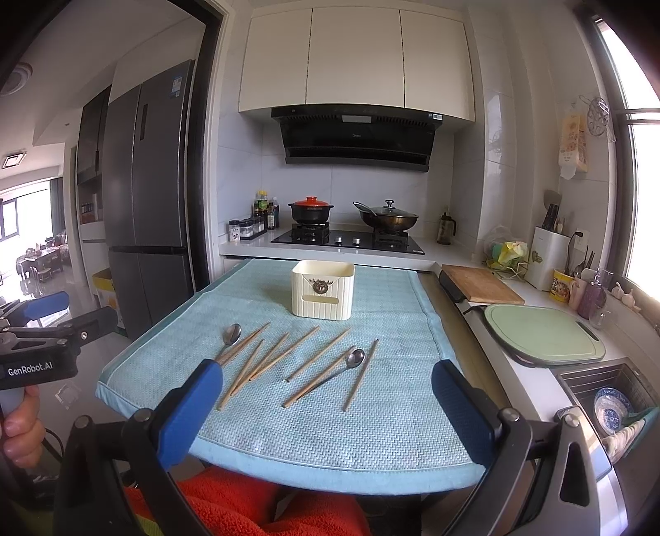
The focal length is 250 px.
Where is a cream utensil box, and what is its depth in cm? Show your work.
Pixel: (321, 285)
Opposite edges: (292, 287), (352, 292)
Size in the image = √((352 - 292)² + (292 - 287)²) = 60 px
Physical size ≈ 15.9 cm
Depth = focal length × physical size / size in the image = 250 × 15.9 / 60 = 66.2 cm
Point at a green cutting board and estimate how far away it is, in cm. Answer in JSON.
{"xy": [539, 334], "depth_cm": 45.8}
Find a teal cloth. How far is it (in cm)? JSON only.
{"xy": [395, 443], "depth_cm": 32.3}
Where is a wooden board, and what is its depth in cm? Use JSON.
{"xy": [477, 283], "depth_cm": 74.6}
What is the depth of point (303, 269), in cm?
74.2
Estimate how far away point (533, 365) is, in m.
0.363
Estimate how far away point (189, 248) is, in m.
1.144
